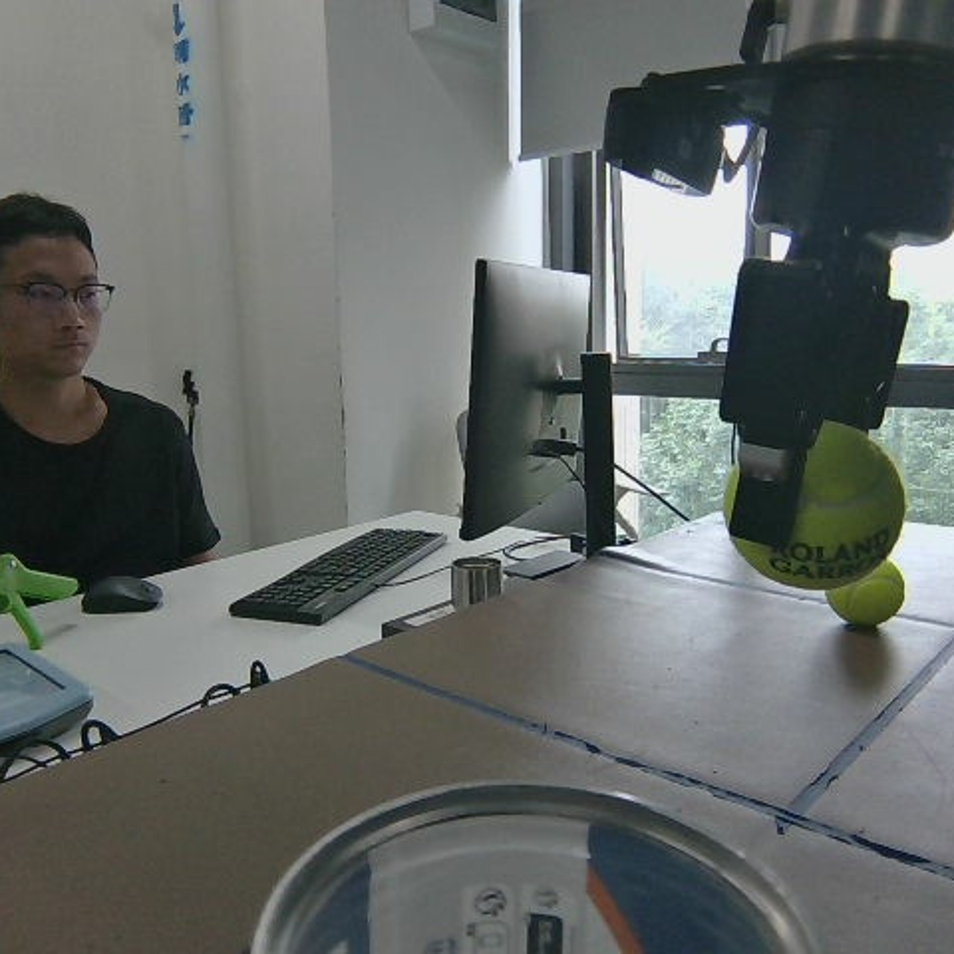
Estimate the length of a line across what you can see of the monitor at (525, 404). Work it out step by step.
Actual span ~ 31.7 cm
Edges: (522, 515), (529, 267)
Span in the image = sqrt((529 - 522)**2 + (515 - 267)**2) = 248 px
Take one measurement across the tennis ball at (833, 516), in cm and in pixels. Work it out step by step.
Actual span ~ 5.9 cm
Edges: (783, 581), (884, 453)
Span in the image = sqrt((884 - 783)**2 + (581 - 453)**2) = 163 px
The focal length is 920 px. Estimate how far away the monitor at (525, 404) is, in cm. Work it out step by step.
Depth = focal length * actual span / span in the image = 920 * 31.7 / 248 = 117.6 cm
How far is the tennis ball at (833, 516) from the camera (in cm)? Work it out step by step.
Depth = focal length * actual span / span in the image = 920 * 5.9 / 163 = 33.3 cm
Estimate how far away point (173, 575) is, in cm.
145.5
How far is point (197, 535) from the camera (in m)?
1.616
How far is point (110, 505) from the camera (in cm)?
147.1
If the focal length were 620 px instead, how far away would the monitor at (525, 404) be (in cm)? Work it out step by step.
Depth = focal length * actual span / span in the image = 620 * 31.7 / 248 = 79.2 cm
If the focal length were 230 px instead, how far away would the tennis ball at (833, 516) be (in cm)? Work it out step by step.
Depth = focal length * actual span / span in the image = 230 * 5.9 / 163 = 8.3 cm
